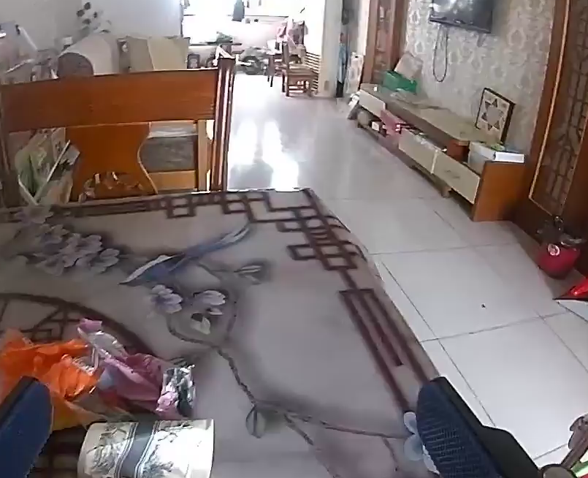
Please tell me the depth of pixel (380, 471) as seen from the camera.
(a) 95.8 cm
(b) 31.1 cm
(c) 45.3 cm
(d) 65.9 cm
b
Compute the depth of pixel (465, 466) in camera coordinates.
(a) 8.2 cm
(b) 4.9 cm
a
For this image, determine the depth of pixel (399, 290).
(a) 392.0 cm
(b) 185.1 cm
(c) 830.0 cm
b
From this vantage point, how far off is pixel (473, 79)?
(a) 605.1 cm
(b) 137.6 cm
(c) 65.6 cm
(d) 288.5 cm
d
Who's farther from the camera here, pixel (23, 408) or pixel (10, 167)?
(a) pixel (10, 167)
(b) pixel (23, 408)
a
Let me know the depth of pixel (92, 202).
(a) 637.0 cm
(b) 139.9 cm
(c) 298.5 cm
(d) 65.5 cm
d
